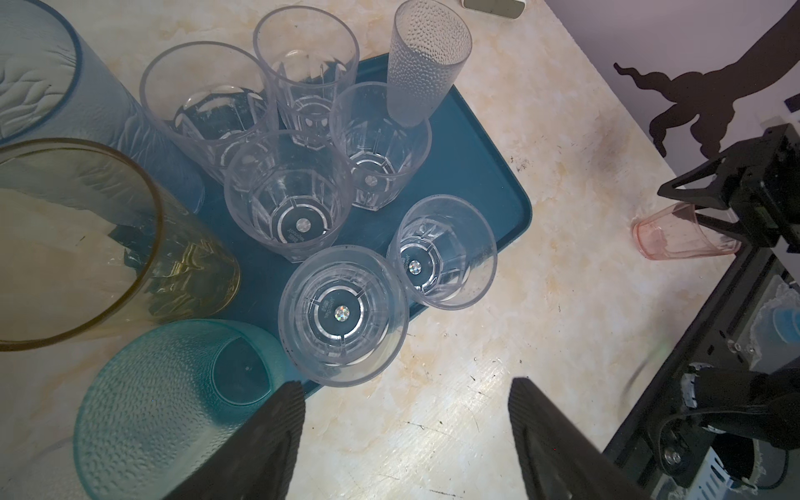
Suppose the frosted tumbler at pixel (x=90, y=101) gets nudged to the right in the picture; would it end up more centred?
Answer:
Yes.
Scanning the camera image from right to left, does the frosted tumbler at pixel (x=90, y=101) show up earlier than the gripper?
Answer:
No.
